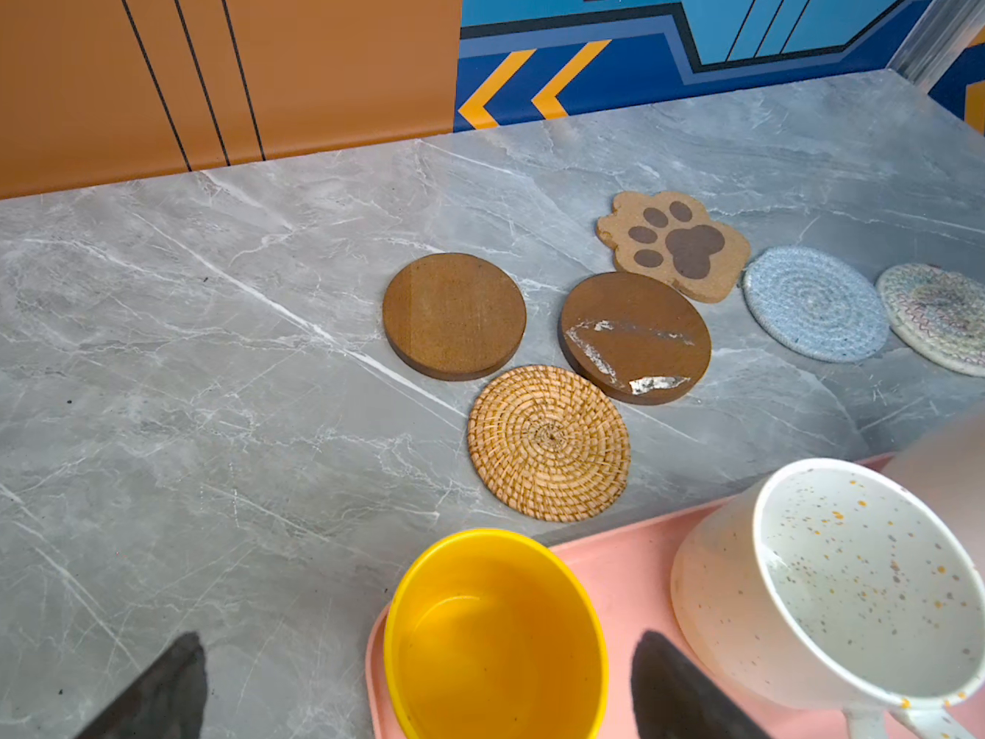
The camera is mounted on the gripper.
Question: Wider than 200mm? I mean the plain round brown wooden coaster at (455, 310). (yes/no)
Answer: no

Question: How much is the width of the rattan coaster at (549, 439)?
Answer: approximately 106mm

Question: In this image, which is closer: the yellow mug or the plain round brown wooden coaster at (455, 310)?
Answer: the yellow mug

